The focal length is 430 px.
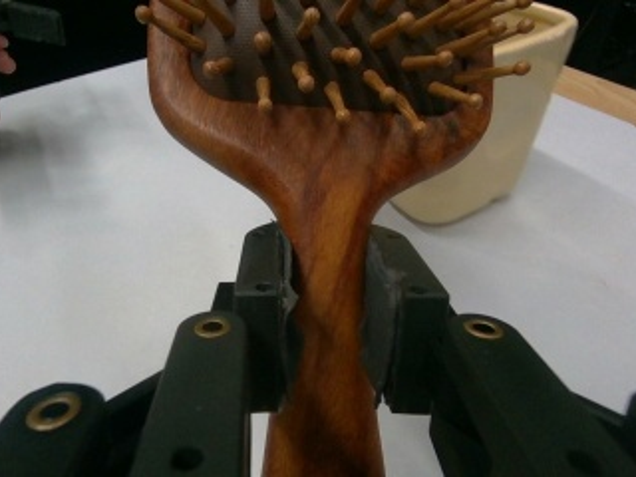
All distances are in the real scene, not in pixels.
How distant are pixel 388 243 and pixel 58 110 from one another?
441 millimetres

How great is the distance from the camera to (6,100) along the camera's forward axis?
1.409 feet

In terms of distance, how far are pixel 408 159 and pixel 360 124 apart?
0.037 ft

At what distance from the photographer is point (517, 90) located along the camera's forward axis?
0.224 m

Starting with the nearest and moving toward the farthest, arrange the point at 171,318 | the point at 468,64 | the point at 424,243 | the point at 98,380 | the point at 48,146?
the point at 468,64, the point at 98,380, the point at 171,318, the point at 424,243, the point at 48,146

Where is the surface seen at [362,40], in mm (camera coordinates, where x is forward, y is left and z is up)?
(84, -8, 38)

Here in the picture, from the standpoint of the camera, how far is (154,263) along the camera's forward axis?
10.27 inches

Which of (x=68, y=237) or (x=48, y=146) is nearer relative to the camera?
(x=68, y=237)

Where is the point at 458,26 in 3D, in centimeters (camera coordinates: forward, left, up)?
(8.8, -2.7, 4.2)

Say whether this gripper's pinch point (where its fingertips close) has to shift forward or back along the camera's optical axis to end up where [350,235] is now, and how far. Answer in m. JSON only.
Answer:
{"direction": "back", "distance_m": 0.032}

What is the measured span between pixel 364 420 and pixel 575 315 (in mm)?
193

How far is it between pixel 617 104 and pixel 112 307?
0.453 m

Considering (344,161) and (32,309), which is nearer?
(344,161)

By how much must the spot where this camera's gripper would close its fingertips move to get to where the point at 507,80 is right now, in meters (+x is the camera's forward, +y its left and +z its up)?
(0.104, -0.092, 0.083)

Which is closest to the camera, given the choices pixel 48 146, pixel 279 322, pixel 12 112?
pixel 279 322

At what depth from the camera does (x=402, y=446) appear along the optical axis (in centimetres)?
18.5

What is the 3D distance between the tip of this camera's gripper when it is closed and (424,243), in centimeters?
16.9

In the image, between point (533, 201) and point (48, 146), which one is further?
point (48, 146)

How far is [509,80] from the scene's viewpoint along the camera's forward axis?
21.7 centimetres

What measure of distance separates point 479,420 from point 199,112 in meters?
0.068

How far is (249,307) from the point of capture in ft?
0.225

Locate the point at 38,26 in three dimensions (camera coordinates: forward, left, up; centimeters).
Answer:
(31.7, 21.8, 16.6)

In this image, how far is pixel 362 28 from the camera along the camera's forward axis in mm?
85

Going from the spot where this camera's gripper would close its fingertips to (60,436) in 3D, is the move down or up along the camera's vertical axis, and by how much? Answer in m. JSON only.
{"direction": "down", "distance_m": 0.017}

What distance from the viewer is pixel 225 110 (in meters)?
0.080

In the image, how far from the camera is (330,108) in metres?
0.082
